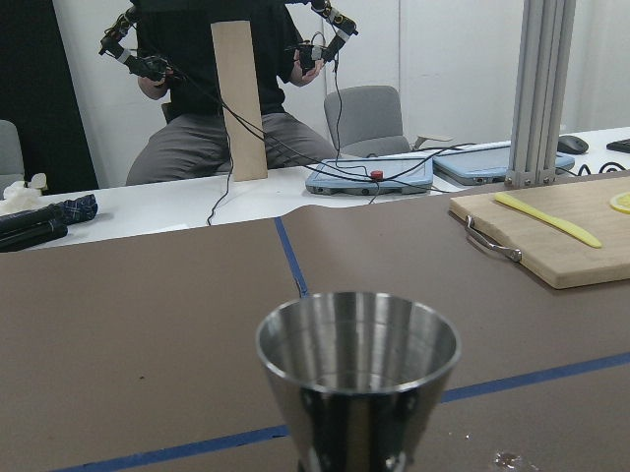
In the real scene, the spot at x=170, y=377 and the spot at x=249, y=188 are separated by 861 millimetres, point to point.
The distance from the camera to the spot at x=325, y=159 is 1260 millimetres.
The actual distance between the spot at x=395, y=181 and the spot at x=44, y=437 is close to 853 millimetres.
